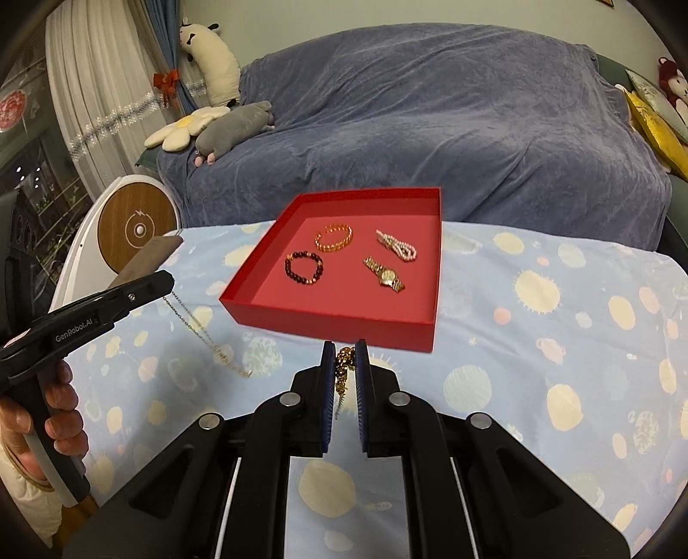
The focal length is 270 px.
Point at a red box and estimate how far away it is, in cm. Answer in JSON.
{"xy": [347, 305], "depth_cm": 30.5}
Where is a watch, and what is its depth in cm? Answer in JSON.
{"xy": [388, 278], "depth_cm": 31.0}
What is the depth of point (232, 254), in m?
0.44
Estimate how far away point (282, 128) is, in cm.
111.6
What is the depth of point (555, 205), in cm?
57.8
